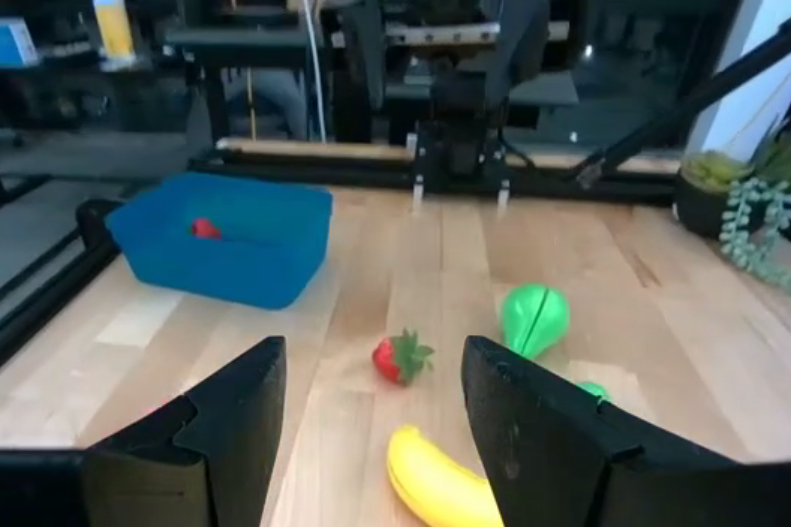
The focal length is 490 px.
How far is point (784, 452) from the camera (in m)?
0.299
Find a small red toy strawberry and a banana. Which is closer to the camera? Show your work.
Small red toy strawberry: at (400, 357), depth ≈ 34.1 cm
Banana: at (444, 493), depth ≈ 25.1 cm
Comparison: 25.1 < 34.1
Closer: banana
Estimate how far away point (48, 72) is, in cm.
178.8
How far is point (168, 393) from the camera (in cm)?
34.8
